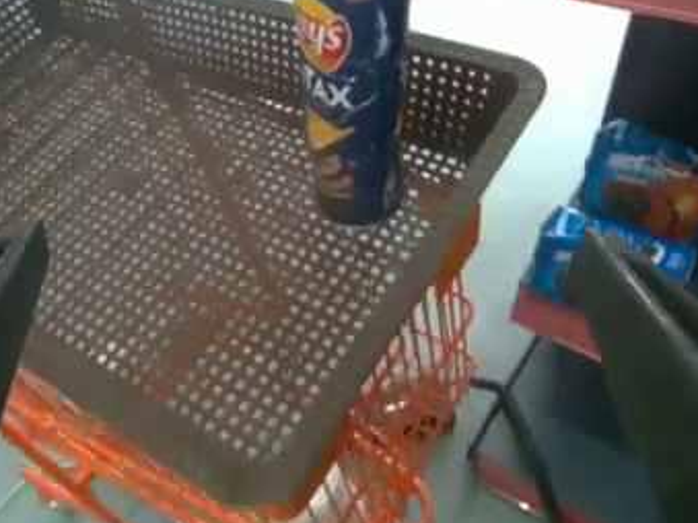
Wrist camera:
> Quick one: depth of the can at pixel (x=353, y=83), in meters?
0.402 meters
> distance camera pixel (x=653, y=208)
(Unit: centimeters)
77.0 centimeters
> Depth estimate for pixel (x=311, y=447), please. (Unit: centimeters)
34.7 centimeters
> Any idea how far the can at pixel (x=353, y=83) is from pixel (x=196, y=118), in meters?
0.224 meters
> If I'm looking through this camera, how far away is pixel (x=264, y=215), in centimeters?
52.6 centimeters
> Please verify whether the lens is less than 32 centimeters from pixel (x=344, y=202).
No
